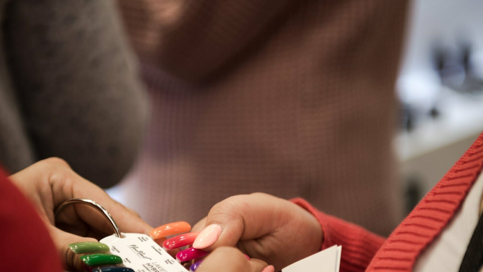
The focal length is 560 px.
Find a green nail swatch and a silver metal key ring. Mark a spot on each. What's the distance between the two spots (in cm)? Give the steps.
Green nail swatch: at (88, 247), depth ≈ 39.1 cm
Silver metal key ring: at (93, 206), depth ≈ 45.7 cm
Offset across the image ≈ 3.1 cm
Depth offset = 45.7 - 39.1 = 6.6 cm
Total distance = sqrt(offset across the image^2 + depth offset^2) = sqrt(3.1^2 + 6.6^2) = 7.3 cm
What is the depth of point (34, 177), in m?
0.466
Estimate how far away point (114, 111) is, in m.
0.623
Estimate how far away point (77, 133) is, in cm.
60.9
